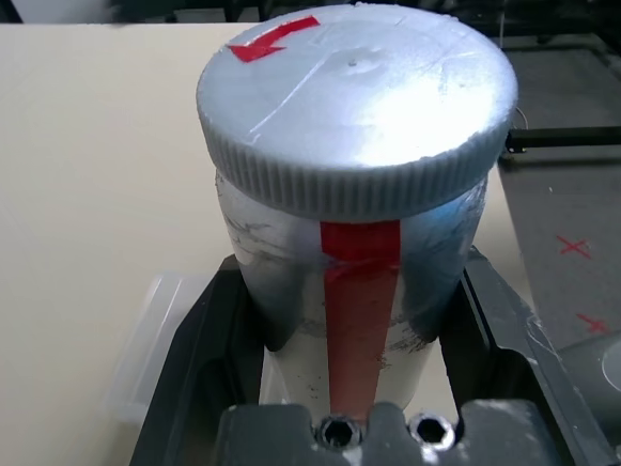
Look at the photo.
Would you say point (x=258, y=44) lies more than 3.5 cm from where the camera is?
yes
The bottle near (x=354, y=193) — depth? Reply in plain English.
Roughly 5.9 cm from the viewpoint.
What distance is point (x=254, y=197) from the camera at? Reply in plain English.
It's 6.6 cm away.
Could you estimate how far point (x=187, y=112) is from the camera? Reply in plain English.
Its depth is about 48.5 cm.
